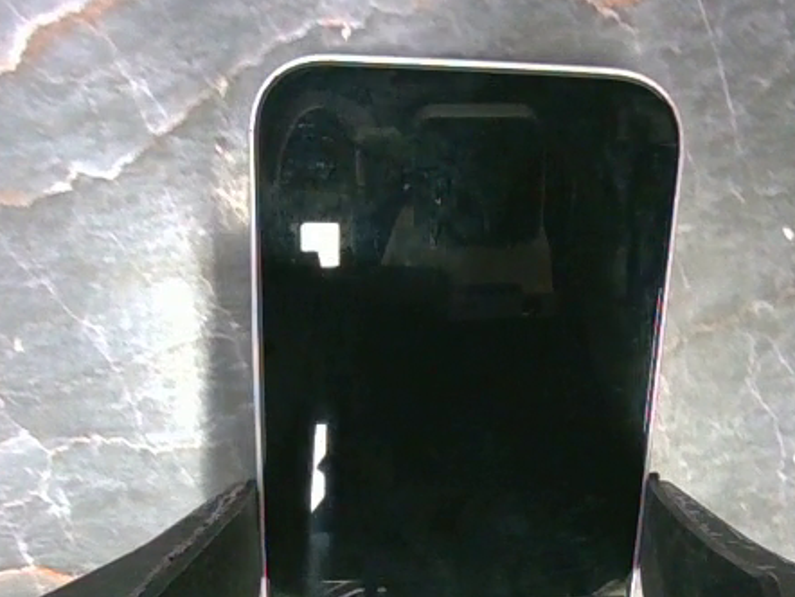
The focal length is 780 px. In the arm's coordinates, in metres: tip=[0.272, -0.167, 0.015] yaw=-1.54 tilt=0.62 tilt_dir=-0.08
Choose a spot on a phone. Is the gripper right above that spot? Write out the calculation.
Phone: pixel (464, 182)
Spot straight below the gripper: (454, 501)
Gap right in the picture ≈ 0.001 m
Gap up in the picture ≈ 0.059 m
Picture right, in the arm's axes = (cos(yaw), sin(yaw)) = (cos(-1.54), sin(-1.54)) = (0.031, -1.000)
Picture up, in the arm's axes = (-sin(yaw), cos(yaw)) = (1.000, 0.031)
Move = gap right × picture right + gap up × picture up = 0.001 × (0.031, -1.000) + 0.059 × (1.000, 0.031) = (0.059, 0.001) m
Goal = tip + move = (0.272, -0.167) + (0.059, 0.001) = (0.331, -0.166) m
Length of the move = √(0.059² + 0.001²) = 0.059 m
Lined up (within 0.02 m)? 0.059 ≥ 0.02, so no
